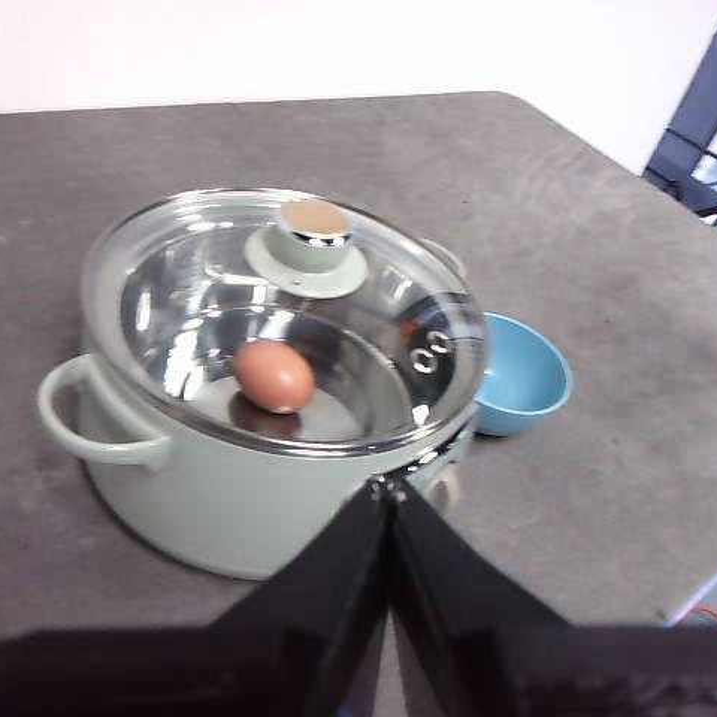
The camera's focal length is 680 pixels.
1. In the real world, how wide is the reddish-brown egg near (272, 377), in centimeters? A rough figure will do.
6 centimeters
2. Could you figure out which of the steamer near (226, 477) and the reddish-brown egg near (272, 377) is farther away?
The reddish-brown egg
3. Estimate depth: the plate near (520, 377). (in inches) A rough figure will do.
23 inches
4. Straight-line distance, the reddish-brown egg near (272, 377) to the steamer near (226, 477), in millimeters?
108 millimeters
